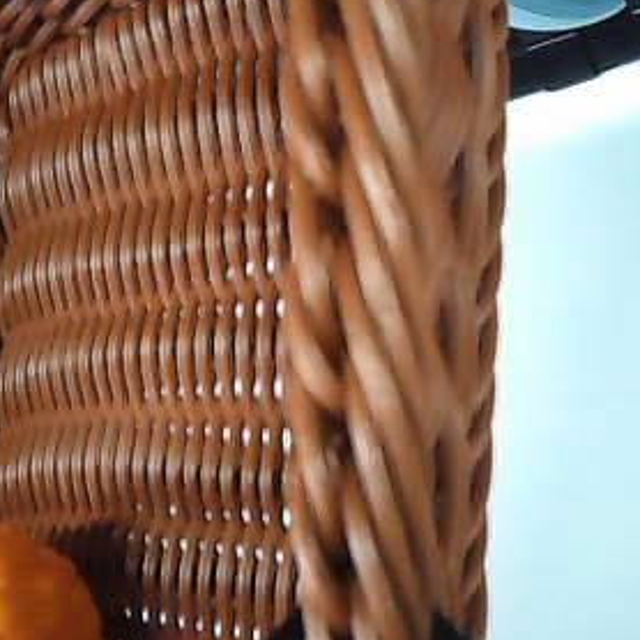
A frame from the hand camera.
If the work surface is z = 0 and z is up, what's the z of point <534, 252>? 0 mm
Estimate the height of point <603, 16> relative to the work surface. 36 mm
